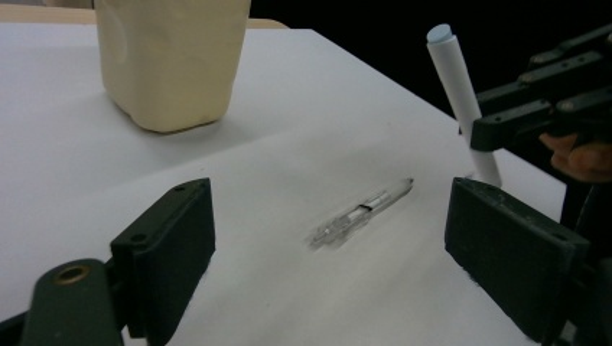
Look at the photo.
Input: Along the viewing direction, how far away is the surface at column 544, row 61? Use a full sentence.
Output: Looking through the camera, the surface at column 544, row 61 is about 20.4cm away.
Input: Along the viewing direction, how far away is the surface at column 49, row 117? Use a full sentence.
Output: Looking through the camera, the surface at column 49, row 117 is about 22.7cm away.
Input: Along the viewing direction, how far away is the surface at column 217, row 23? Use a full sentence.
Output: Looking through the camera, the surface at column 217, row 23 is about 21.1cm away.
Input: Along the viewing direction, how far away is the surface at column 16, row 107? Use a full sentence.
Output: Looking through the camera, the surface at column 16, row 107 is about 22.3cm away.
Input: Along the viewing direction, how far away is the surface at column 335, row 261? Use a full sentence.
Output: Looking through the camera, the surface at column 335, row 261 is about 21.5cm away.
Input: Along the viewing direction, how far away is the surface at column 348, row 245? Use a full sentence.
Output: Looking through the camera, the surface at column 348, row 245 is about 22.9cm away.
